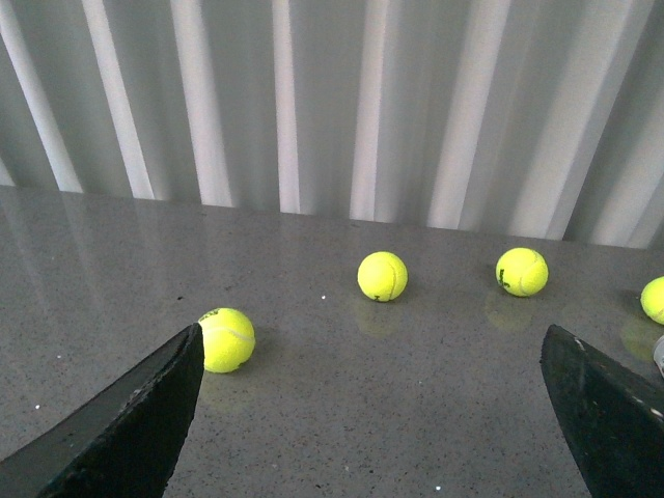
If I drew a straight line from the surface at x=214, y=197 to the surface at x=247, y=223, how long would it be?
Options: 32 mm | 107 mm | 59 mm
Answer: 107 mm
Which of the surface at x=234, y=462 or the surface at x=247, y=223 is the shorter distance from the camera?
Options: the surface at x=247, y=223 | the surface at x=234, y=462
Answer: the surface at x=234, y=462
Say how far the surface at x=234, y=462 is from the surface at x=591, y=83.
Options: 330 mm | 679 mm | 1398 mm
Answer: 679 mm
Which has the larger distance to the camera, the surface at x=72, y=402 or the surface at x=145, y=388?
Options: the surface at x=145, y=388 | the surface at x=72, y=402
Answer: the surface at x=72, y=402
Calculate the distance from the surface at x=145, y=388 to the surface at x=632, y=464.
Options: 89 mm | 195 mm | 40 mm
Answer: 89 mm
